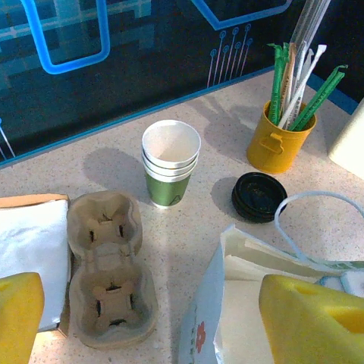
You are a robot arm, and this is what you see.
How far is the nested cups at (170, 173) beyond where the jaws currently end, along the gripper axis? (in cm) 32.4 cm
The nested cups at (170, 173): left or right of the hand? right
